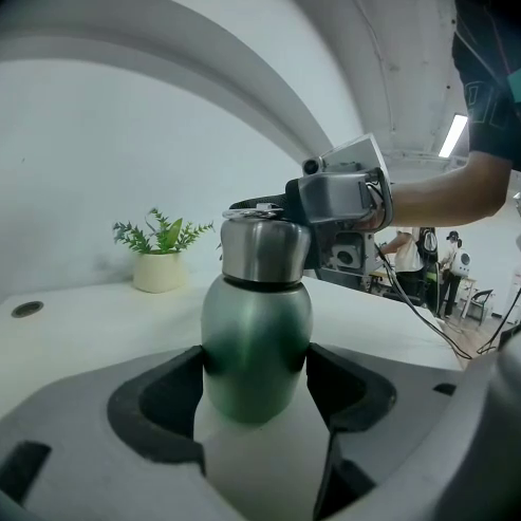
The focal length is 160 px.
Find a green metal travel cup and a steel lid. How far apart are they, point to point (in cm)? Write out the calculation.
Green metal travel cup: pixel (256, 350), depth ≈ 6.8 cm
Steel lid: pixel (263, 248), depth ≈ 6.6 cm
Difference in the image plane ≈ 4.6 cm
Depth difference = 6.8 - 6.6 = 0.2 cm
Straight-line distance = √(difference in the image plane² + depth difference²) = √(4.6² + 0.2²) = 4.6 cm
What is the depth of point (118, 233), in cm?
24.7
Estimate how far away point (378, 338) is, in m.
0.20
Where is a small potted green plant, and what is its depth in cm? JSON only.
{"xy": [160, 263], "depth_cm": 28.8}
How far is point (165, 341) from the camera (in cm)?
16.4
